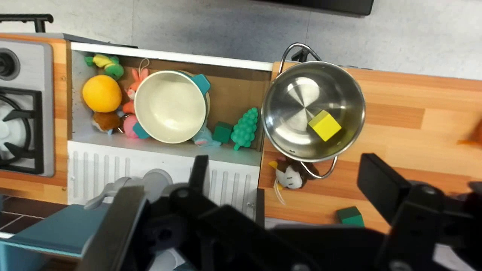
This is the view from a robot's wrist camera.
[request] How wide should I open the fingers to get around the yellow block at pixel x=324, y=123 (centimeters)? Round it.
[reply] 3 cm.
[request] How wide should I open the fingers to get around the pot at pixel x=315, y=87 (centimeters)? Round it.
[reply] 14 cm.
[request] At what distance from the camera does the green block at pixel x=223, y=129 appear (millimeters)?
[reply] 507 mm.
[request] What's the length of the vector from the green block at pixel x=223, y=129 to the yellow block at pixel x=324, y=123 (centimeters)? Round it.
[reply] 19 cm.
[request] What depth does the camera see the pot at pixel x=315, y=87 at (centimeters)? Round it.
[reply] 41 cm.
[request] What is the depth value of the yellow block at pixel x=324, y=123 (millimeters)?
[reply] 395 mm.
